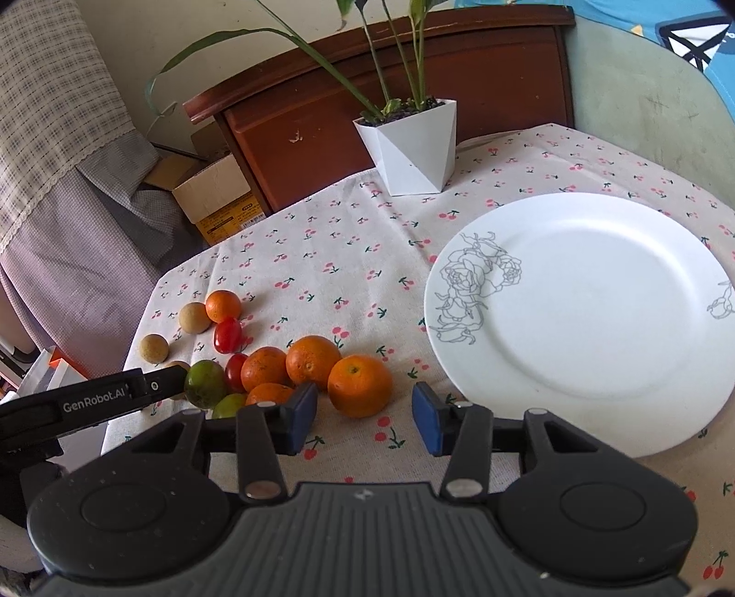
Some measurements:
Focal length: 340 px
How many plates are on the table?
One plate
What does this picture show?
A black robot gripper reaches over a table with a cherry-print cloth, where a group of small orange, red, green and brown fruits sits beside a large white plate, with a potted plant behind.
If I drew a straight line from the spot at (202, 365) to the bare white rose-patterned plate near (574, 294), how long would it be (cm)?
23.5 cm
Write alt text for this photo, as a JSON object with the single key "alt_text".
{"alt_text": "A black robot gripper over a cherry-patterned tablecloth with small fruits, a white plate and a potted plant."}
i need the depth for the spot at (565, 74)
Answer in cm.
32.9 cm
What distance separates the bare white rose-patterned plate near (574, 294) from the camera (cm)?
17.5 cm
